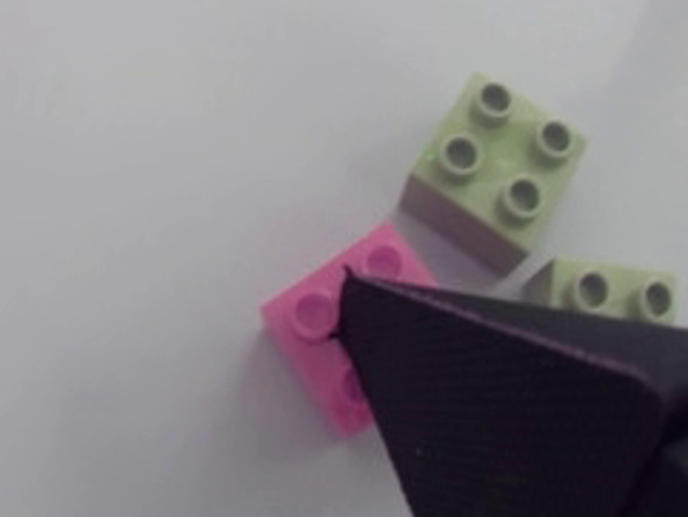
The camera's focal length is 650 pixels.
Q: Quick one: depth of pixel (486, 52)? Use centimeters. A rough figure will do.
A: 17 centimeters
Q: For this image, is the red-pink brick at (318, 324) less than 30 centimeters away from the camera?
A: Yes
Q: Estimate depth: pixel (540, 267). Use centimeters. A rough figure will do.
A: 15 centimeters
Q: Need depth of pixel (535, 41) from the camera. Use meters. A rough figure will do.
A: 0.17 meters
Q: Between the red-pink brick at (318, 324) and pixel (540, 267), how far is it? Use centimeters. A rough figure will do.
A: 6 centimeters
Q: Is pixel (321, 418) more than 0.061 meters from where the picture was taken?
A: Yes
